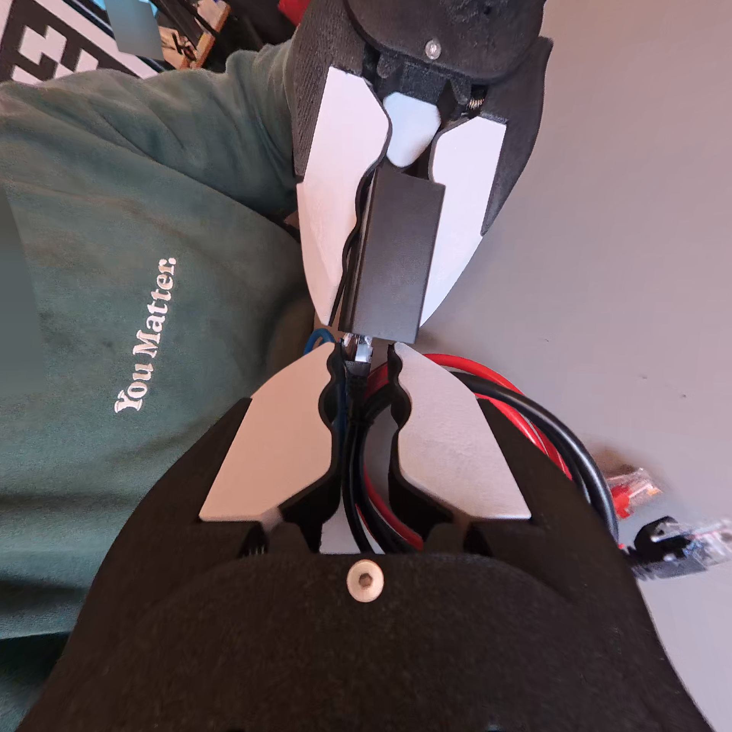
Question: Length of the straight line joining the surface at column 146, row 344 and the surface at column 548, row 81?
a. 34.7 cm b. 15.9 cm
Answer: a. 34.7 cm

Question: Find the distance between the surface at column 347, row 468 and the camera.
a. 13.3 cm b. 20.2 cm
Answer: a. 13.3 cm

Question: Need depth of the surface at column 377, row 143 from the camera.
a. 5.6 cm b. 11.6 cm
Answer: b. 11.6 cm

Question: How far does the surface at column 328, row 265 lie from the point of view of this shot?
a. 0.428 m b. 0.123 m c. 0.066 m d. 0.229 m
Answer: b. 0.123 m

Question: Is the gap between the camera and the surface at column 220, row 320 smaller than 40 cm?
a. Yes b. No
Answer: a. Yes

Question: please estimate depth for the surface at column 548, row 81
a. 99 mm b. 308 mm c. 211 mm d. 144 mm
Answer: c. 211 mm

